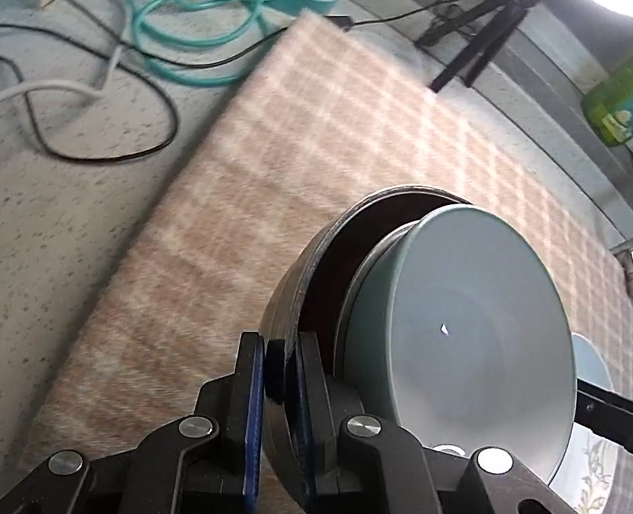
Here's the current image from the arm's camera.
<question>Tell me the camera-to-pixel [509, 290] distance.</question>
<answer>roughly 6.0 inches</answer>
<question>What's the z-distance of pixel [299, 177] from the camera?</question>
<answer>roughly 11.3 inches</answer>
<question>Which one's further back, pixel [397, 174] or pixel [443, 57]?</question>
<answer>pixel [443, 57]</answer>
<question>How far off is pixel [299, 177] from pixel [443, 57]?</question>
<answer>roughly 14.7 inches</answer>
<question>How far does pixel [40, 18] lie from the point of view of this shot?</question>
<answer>roughly 10.3 inches</answer>
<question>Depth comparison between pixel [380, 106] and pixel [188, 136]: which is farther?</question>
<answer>pixel [380, 106]</answer>
